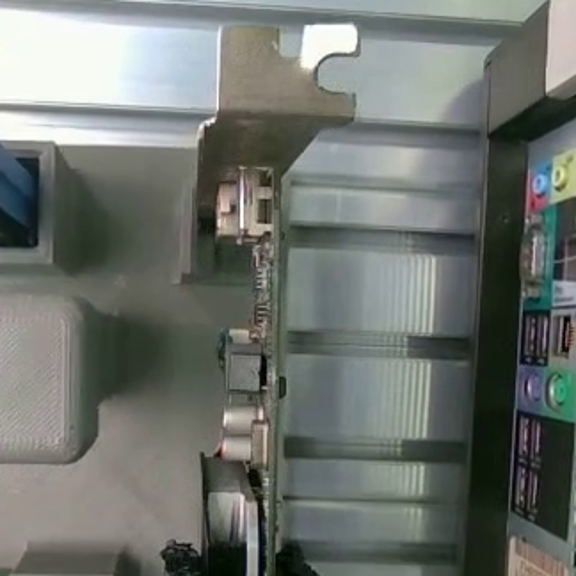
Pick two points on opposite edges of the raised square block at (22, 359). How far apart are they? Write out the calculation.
Real size ≈ 2.8 cm
Edges: (22, 294), (22, 463)
Size in pixels = 463 - 294 = 169 px
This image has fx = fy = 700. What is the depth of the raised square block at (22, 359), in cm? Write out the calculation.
Depth = focal length × real size / size in pixels = 700 × 2.8 / 169 = 11.6 cm
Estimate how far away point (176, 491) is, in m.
0.259
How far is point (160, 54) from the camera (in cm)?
25.8
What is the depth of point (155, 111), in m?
0.259
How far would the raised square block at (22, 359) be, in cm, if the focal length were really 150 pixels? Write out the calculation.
Depth = focal length × real size / size in pixels = 150 × 2.8 / 169 = 2.5 cm
